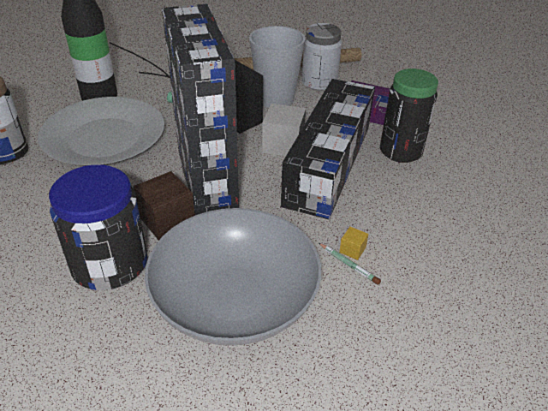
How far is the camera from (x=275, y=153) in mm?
797

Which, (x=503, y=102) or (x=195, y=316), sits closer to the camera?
(x=195, y=316)

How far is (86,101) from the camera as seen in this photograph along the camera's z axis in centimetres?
86.2

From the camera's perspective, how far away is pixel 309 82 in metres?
0.929

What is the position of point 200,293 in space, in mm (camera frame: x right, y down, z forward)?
(-80, 96, 597)

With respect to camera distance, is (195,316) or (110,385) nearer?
(110,385)

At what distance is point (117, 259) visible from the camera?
57.3 centimetres

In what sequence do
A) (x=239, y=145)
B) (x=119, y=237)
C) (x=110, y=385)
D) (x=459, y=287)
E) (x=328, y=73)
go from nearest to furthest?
1. (x=110, y=385)
2. (x=119, y=237)
3. (x=459, y=287)
4. (x=239, y=145)
5. (x=328, y=73)

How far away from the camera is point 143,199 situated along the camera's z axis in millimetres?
643

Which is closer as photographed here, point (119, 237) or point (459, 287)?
point (119, 237)

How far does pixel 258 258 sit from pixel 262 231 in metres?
0.031

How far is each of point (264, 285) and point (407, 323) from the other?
0.521 ft

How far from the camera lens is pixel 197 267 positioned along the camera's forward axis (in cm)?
62.0

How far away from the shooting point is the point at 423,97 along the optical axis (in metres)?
0.714

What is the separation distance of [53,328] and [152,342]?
0.106 metres

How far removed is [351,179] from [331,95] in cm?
12.6

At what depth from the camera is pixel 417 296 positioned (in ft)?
1.982

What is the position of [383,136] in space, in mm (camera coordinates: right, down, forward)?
(157, -99, 784)

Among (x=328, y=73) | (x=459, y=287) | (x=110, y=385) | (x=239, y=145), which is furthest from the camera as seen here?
(x=328, y=73)

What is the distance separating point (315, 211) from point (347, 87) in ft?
0.707

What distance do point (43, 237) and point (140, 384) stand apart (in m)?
0.248

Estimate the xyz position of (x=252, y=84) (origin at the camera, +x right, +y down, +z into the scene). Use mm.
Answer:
(-32, -177, 798)

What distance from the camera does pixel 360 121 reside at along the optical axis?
2.421 feet
